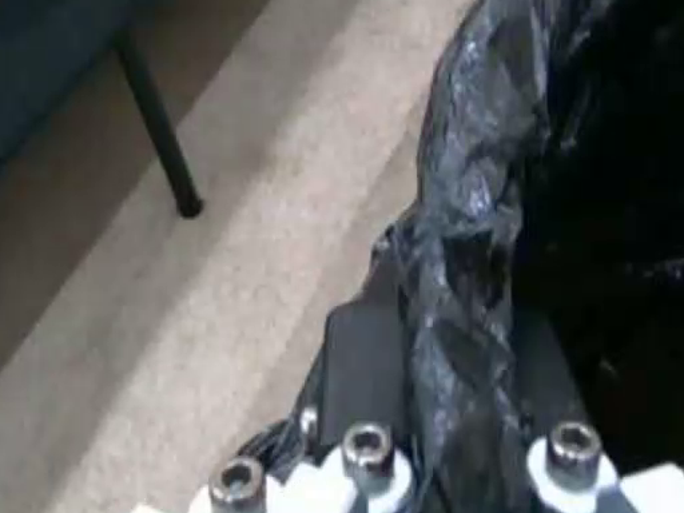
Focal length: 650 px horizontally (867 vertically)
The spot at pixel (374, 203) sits 70.4 centimetres from the camera.
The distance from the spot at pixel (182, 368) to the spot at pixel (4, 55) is 25.3 centimetres.
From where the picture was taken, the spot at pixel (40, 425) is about 63.2 centimetres away.
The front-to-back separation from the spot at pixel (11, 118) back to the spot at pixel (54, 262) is 24.3 centimetres.
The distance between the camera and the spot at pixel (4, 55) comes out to 51.1 centimetres.
